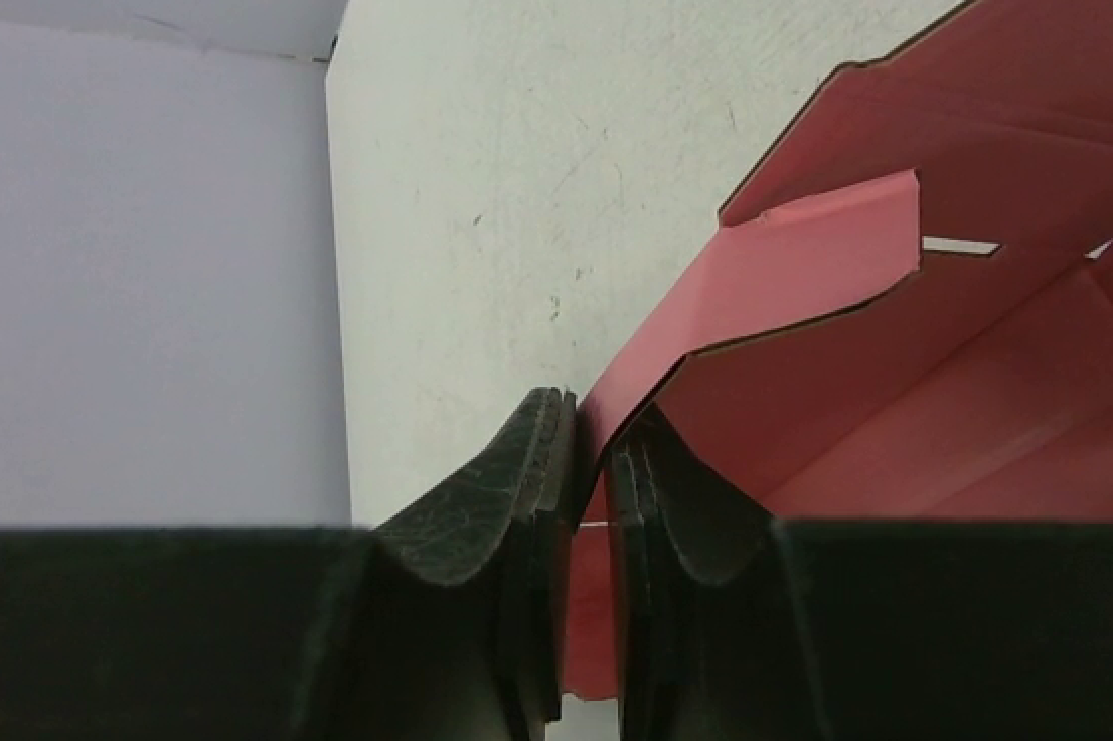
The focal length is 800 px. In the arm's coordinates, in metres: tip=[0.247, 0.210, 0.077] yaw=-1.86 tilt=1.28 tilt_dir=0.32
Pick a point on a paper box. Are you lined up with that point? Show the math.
Paper box: at (904, 333)
Spot straight below the gripper: (878, 365)
Error right in the picture ≈ 0.029 m
Error up in the picture ≈ 0.008 m
Picture right, in the arm's axes = (cos(yaw), sin(yaw)) = (cos(-1.86), sin(-1.86)) = (-0.285, -0.958)
Picture up, in the arm's axes = (-sin(yaw), cos(yaw)) = (0.958, -0.285)
Move = error right * picture right + error up * picture up = 0.029 * (-0.285, -0.958) + 0.008 * (0.958, -0.285) = (-0.001, -0.030) m
Goal = tip + move = (0.247, 0.210) + (-0.001, -0.030) = (0.246, 0.180) m
Length of the move = sqrt((-0.001)^2 + (-0.030)^2) = 0.030 m
Lined up (within 0.02 m)? 0.030 >= 0.02, so no
